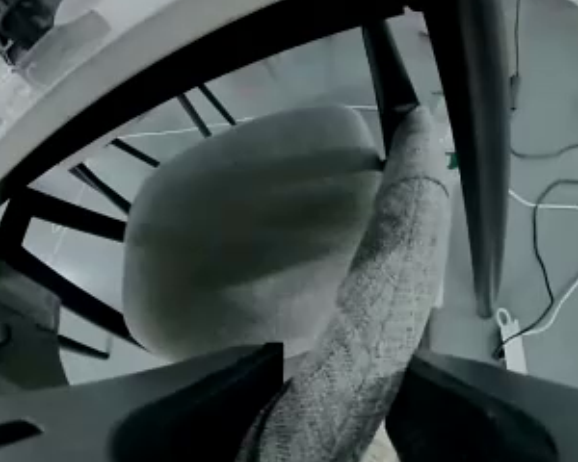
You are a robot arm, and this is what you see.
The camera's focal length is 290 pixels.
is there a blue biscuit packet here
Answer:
nope
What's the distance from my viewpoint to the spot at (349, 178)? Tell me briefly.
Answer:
Roughly 34.6 centimetres.
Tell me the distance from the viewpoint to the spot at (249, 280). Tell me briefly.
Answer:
I'd estimate 35.5 centimetres.
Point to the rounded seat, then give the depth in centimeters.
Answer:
(239, 218), 38.5 centimetres
